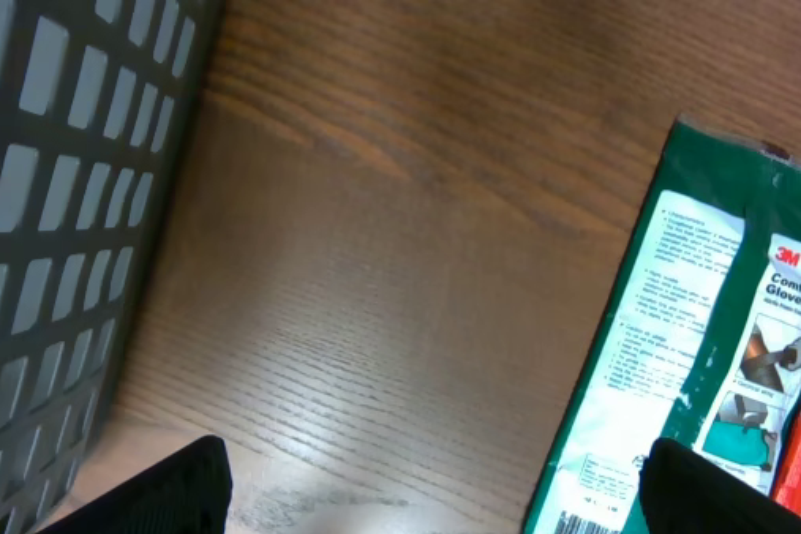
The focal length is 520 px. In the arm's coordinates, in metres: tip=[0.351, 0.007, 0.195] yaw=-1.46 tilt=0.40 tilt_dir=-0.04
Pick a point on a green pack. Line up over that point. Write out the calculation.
Green pack: pixel (738, 270)
Where the gripper would land: (408, 319)
Error right in the picture ≈ 0.186 m
Error up in the picture ≈ 0.030 m
Picture right, in the arm's axes = (cos(yaw), sin(yaw)) = (cos(-1.46), sin(-1.46)) = (0.111, -0.994)
Picture up, in the arm's axes = (-sin(yaw), cos(yaw)) = (0.994, 0.111)
Move = error right × picture right + error up × picture up = 0.186 × (0.111, -0.994) + 0.030 × (0.994, 0.111) = (0.050, -0.182) m
New position = tip + move = (0.351, 0.007) + (0.050, -0.182) = (0.401, -0.175) m
Length of the move = √(0.050² + (-0.182)²) = 0.189 m
Already lined up (within 0.02 m)? 0.189 ≥ 0.02, so no
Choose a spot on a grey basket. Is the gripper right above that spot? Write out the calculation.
Grey basket: pixel (60, 78)
Where the gripper would land: (408, 319)
Error right in the picture ≈ -0.107 m
Error up in the picture ≈ 0.090 m
Picture right, in the arm's axes = (cos(yaw), sin(yaw)) = (cos(-1.46), sin(-1.46)) = (0.111, -0.994)
Picture up, in the arm's axes = (-sin(yaw), cos(yaw)) = (0.994, 0.111)
Move = error right × picture right + error up × picture up = -0.107 × (0.111, -0.994) + 0.090 × (0.994, 0.111) = (0.078, 0.116) m
New position = tip + move = (0.351, 0.007) + (0.078, 0.116) = (0.429, 0.123) m
Length of the move = √(0.078² + 0.116²) = 0.140 m
Lined up (within 0.02 m)? 0.140 ≥ 0.02, so no
